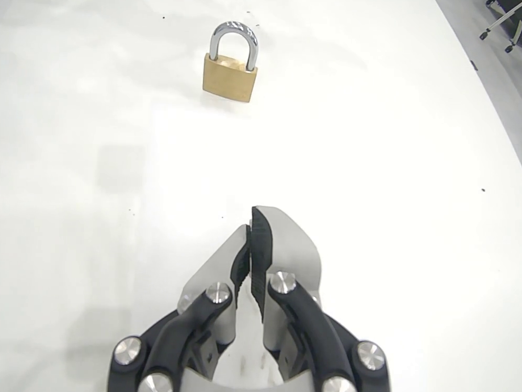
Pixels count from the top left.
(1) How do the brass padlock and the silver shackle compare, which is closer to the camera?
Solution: silver shackle
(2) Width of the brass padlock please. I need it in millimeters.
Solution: 40
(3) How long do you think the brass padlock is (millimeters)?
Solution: 59
